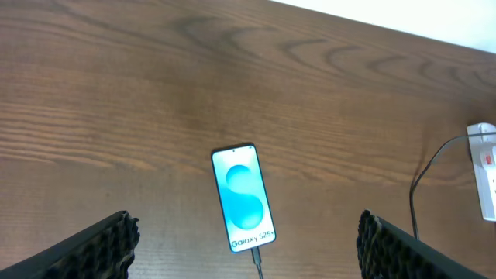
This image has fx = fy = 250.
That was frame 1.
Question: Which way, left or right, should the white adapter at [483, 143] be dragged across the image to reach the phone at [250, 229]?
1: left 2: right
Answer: 1: left

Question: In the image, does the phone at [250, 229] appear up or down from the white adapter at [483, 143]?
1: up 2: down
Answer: 2: down

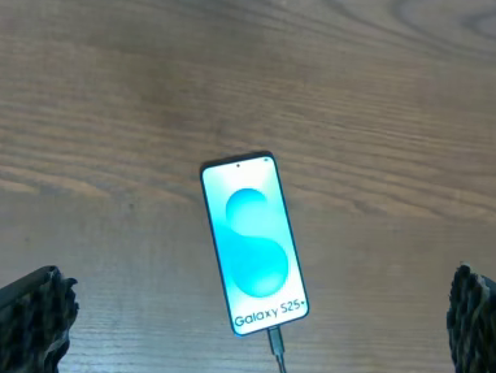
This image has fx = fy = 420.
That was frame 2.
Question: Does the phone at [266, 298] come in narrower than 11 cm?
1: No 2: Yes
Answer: 2: Yes

